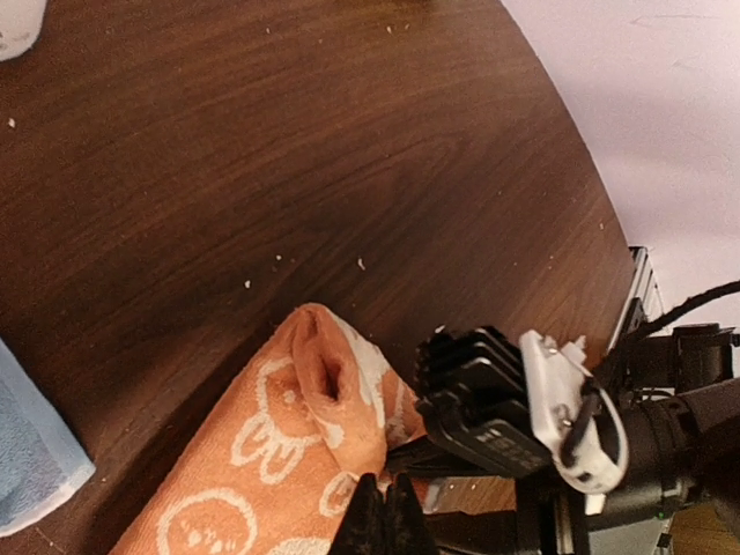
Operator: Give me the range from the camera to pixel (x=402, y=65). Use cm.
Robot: 26.4
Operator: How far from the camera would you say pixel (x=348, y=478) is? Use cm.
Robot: 18.5
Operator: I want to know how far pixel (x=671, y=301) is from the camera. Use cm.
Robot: 54.5
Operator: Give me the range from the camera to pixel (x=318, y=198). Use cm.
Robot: 21.0
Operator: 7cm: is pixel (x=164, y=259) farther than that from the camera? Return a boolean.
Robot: true
